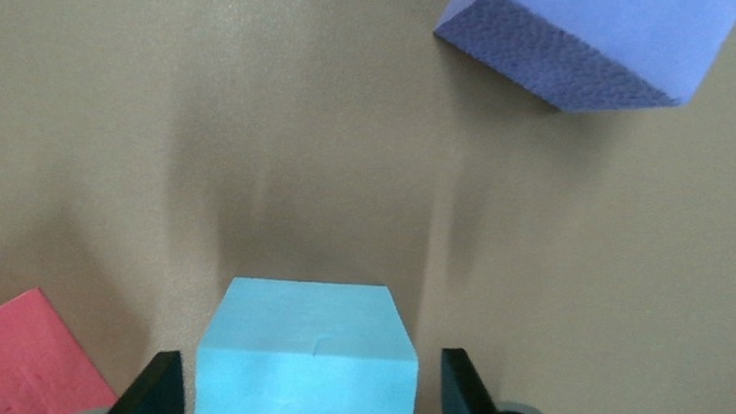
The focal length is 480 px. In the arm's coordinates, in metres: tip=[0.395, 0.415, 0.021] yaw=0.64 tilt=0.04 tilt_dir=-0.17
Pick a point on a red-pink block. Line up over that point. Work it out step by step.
Red-pink block: pixel (21, 373)
Going straight down, the gripper lands at: (312, 361)
Error right in the image ≈ -0.093 m
Error up in the image ≈ 0.003 m
Image right, in the arm's axes = (cos(yaw), sin(yaw)) = (cos(0.64), sin(0.64)) = (0.802, 0.597)
Image up, in the arm's axes = (-sin(yaw), cos(yaw)) = (-0.597, 0.802)
Move = error right × image right + error up × image up = -0.093 × (0.802, 0.597) + 0.003 × (-0.597, 0.802) = (-0.076, -0.053) m
Target = tip + move = (0.395, 0.415) + (-0.076, -0.053) = (0.319, 0.362) m
Distance to move = √((-0.076)² + (-0.053)²) = 0.093 m
Lined up before the move (within 0.02 m)? 0.093 ≥ 0.02, so no
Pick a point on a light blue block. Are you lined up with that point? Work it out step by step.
Light blue block: pixel (306, 377)
Going straight down, the gripper lands at: (312, 361)
Error right in the image ≈ 0.000 m
Error up in the image ≈ 0.018 m, after correcting for the viewing angle (in raw pixels, the point is below the landing spot)
Image right, in the arm's axes = (cos(yaw), sin(yaw)) = (cos(0.64), sin(0.64)) = (0.802, 0.597)
Image up, in the arm's axes = (-sin(yaw), cos(yaw)) = (-0.597, 0.802)
Move = error right × image right + error up × image up = 0.000 × (0.802, 0.597) + 0.018 × (-0.597, 0.802) = (-0.011, 0.014) m
Target = tip + move = (0.395, 0.415) + (-0.011, 0.014) = (0.384, 0.429) m
Distance to move = √((-0.011)² + 0.014²) = 0.018 m
Lined up (within 0.02 m)? 0.018 < 0.02, so yes
